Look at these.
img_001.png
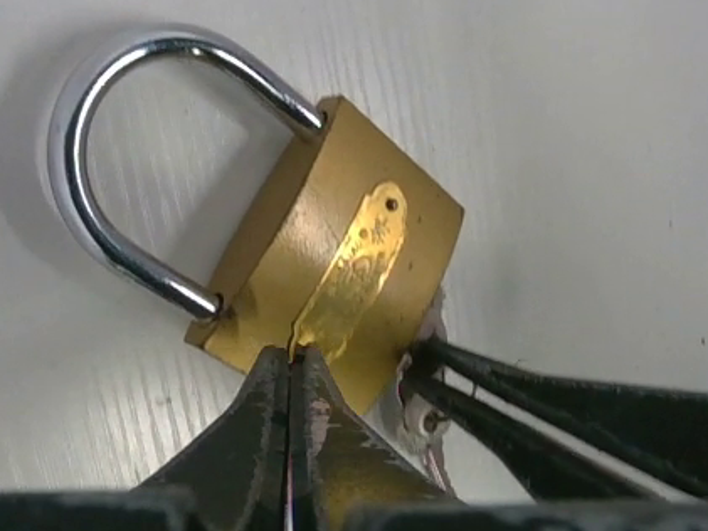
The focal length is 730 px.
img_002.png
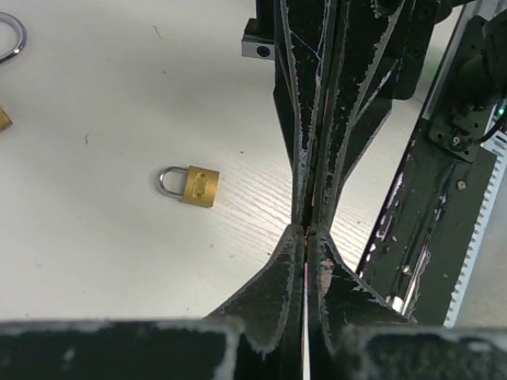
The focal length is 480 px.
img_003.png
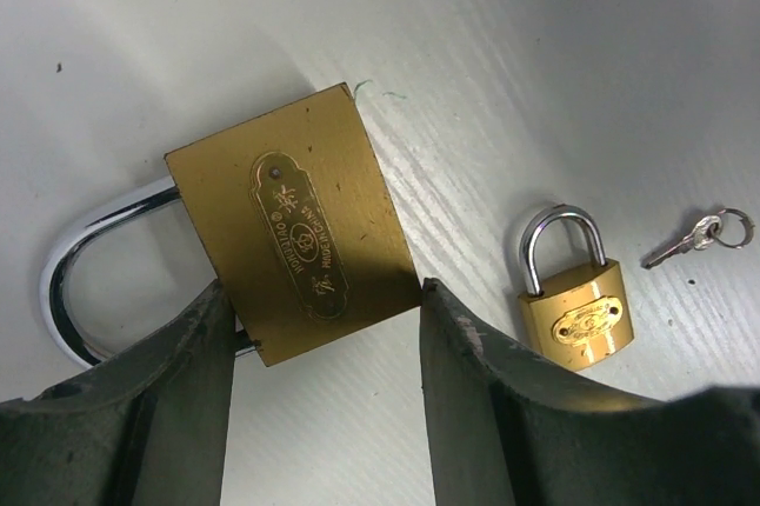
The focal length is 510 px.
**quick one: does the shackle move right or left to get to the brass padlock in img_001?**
right

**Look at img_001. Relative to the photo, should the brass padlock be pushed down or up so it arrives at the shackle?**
up

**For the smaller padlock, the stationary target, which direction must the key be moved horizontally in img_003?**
left

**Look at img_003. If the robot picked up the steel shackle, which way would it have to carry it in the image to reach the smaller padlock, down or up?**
down

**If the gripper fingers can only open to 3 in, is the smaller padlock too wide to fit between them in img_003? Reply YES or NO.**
NO

